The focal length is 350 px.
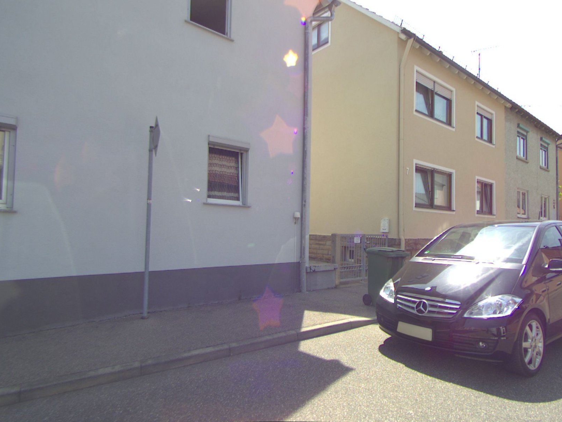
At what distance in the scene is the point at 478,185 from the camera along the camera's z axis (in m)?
13.8

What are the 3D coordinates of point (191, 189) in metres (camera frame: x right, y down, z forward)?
(-1.54, -0.36, 6.01)

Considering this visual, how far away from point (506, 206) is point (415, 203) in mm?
7710

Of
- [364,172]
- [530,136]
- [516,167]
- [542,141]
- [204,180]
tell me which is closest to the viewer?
[204,180]

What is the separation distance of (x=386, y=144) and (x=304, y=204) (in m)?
3.95

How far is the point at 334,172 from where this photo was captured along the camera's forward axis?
11677 millimetres

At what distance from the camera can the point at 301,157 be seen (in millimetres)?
7557

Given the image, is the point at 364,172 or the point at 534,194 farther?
the point at 534,194

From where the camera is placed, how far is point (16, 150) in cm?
451

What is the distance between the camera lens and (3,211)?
443cm

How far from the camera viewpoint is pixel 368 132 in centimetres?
1065

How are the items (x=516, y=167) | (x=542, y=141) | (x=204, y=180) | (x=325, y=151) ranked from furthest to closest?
1. (x=542, y=141)
2. (x=516, y=167)
3. (x=325, y=151)
4. (x=204, y=180)

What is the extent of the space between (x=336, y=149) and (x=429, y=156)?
3.02 m

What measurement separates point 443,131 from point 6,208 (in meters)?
11.9

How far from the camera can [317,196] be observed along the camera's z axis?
12.3 meters

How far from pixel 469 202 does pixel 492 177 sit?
2.55 m

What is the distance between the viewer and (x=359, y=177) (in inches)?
427

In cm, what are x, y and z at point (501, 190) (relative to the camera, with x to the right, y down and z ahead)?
(968, -87, 1501)

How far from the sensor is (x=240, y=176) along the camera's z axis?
6780mm

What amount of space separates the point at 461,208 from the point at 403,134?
4.33 m

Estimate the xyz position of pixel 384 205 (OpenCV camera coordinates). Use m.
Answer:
(3.02, -0.17, 10.08)

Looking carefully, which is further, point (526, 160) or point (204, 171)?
point (526, 160)
